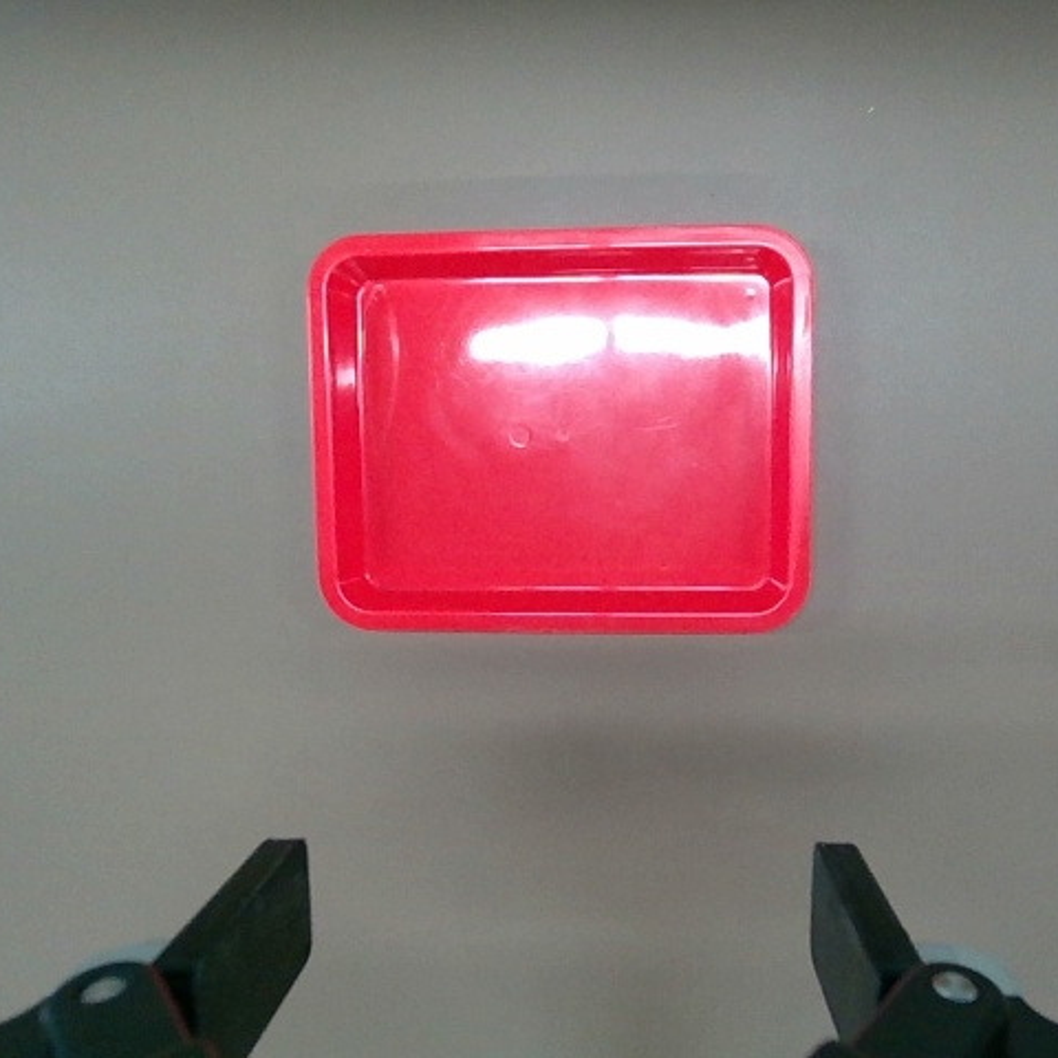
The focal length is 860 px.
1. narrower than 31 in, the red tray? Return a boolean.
true
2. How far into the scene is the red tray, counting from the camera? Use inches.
23.2
